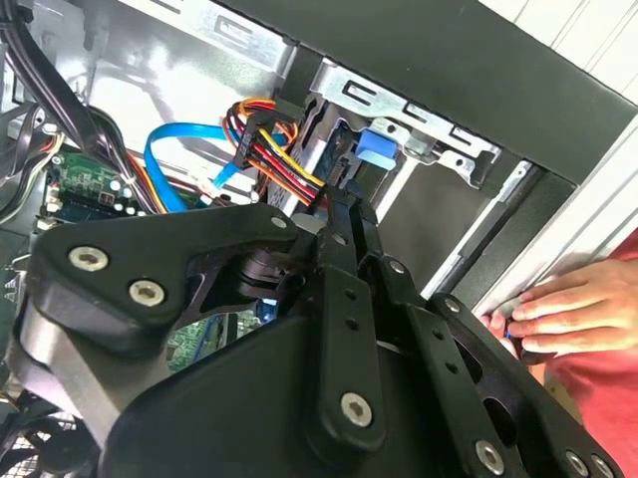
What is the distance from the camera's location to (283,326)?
0.275 feet

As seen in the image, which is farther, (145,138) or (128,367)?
(145,138)

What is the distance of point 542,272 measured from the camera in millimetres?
443

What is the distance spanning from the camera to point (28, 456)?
0.330 m

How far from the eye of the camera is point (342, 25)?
0.128m

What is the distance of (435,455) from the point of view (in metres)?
0.069

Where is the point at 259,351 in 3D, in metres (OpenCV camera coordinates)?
(-0.011, 0.022, 0.075)

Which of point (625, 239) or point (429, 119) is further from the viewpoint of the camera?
point (625, 239)

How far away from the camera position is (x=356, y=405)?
0.064 m

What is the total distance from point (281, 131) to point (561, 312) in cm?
35.9

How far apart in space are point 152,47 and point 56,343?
270 millimetres

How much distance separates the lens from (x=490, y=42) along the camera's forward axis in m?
0.135

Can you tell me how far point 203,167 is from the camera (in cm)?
32.9

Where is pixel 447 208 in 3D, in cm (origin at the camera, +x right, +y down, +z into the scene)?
(7.7, -1.7, 23.4)

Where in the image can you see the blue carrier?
(376, 149)

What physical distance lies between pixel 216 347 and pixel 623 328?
395mm

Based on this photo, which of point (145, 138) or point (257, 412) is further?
point (145, 138)

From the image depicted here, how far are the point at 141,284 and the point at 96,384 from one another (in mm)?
17
